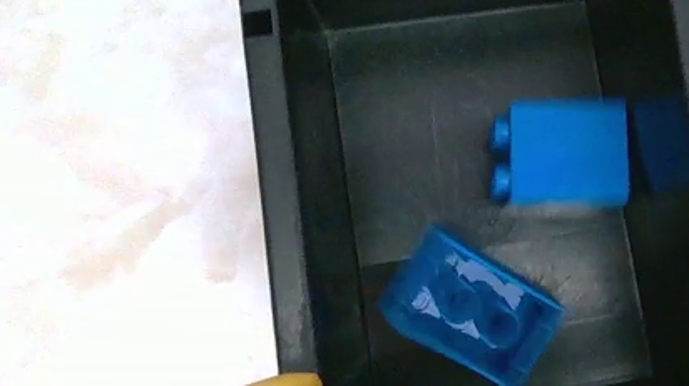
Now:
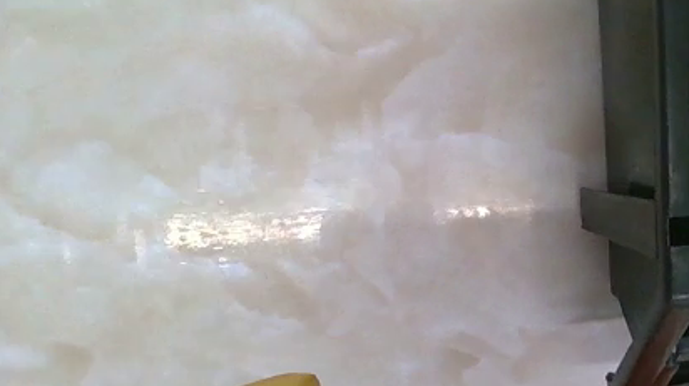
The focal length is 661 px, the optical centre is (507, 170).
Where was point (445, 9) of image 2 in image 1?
[193, 169]
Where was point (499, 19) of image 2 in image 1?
[245, 171]
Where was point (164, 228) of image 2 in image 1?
out of view
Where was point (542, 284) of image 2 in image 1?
out of view
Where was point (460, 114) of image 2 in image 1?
[213, 266]
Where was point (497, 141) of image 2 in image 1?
[251, 288]
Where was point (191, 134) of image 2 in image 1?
out of view
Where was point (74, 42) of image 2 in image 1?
out of view
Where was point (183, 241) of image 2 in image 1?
out of view
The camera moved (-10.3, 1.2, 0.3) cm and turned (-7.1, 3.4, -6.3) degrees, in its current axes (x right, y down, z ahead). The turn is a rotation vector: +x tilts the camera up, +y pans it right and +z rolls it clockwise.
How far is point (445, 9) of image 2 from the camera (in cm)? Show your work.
Match in image 1: (193, 169)
Lens distortion: small
Without the rotation = (193, 169) rotated by (7.1, -3.4, 6.3) degrees = (146, 47)
Shift in x = 146 − 445 = -299 px
Pixels from centre = 146 − 507 = -361 px
Depth = (focal length × move right − pixels from centre × move ahead) / shift = (661 × (-10.3) − (-361) × 0.3) / (-299) = (-6808.3 − (-108.3)) / (-299) = -6700 / (-299) = 22.4 cm
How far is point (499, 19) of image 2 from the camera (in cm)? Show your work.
Match in image 1: (245, 171)
Lens distortion: small
Without the rotation = (245, 171) rotated by (7.1, -3.4, 6.3) degrees = (202, 56)
Shift in x = 202 − 499 = -297 px
Pixels from centre = 202 − 507 = -305 px
Depth = (focal length × move right − pixels from centre × move ahead) / shift = (661 × (-10.3) − (-305) × 0.3) / (-297) = (-6808.3 − (-91.5)) / (-297) = -6716.8 / (-297) = 22.6 cm
